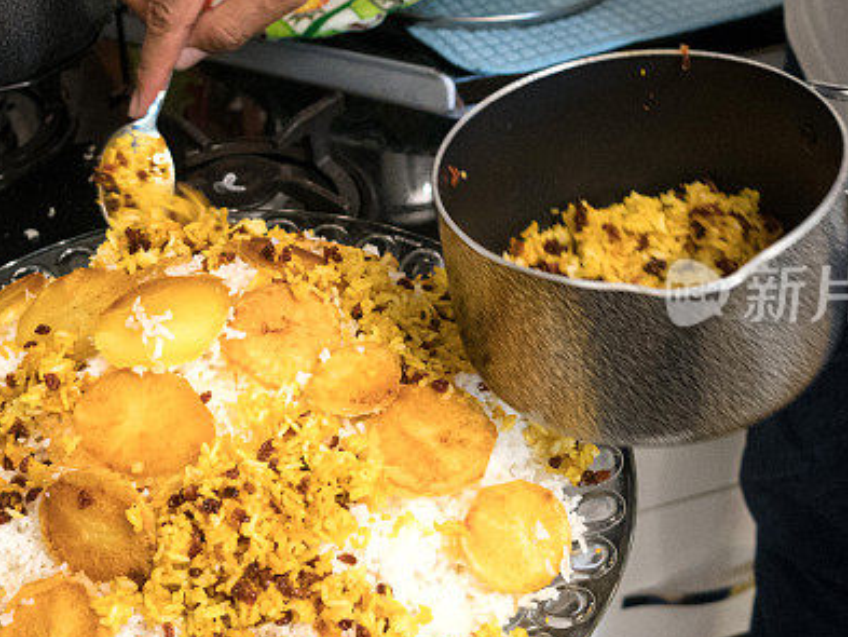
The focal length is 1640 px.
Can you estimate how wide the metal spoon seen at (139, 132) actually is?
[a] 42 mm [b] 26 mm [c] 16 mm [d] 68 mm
[a] 42 mm
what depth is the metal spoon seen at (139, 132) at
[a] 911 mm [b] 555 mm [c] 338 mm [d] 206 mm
[a] 911 mm
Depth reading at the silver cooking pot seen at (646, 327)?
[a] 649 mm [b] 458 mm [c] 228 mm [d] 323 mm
[a] 649 mm
